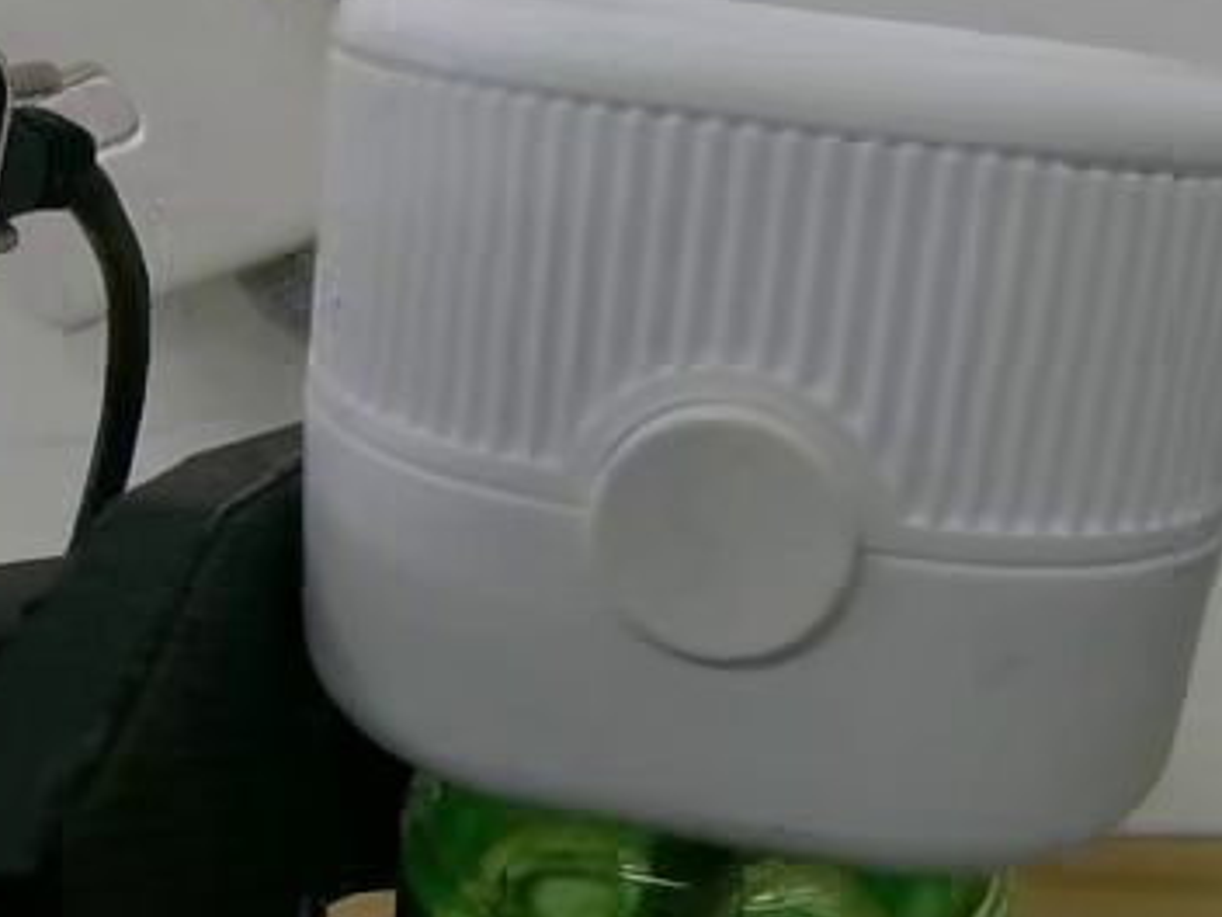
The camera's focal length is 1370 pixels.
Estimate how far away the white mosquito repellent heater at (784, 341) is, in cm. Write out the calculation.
Physical size ≈ 4.2 cm
Edges: (720, 842), (826, 15)
Size in the image = √((826 − 720)² + (842 − 15)²) = 834 px
Depth = focal length × physical size ÷ size in the image = 1370 × 4.2 ÷ 834 = 6.9 cm
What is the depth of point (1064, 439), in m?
0.07
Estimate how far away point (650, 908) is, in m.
0.08
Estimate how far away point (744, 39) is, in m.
0.07
